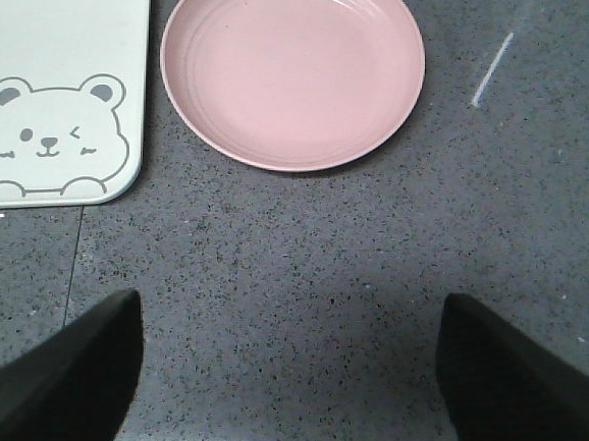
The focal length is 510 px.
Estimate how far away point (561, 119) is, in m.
0.401
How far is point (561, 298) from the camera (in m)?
0.347
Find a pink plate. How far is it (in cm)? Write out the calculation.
Pixel: (293, 71)
Opposite edges: (162, 72), (423, 72)
Apparent size = 423 - 162 = 261 px
Physical size ≈ 19.4 cm
Distance from the camera = focal length · physical size / apparent size = 510 · 19.4 / 261 = 37.9 cm
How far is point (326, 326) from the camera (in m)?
0.337
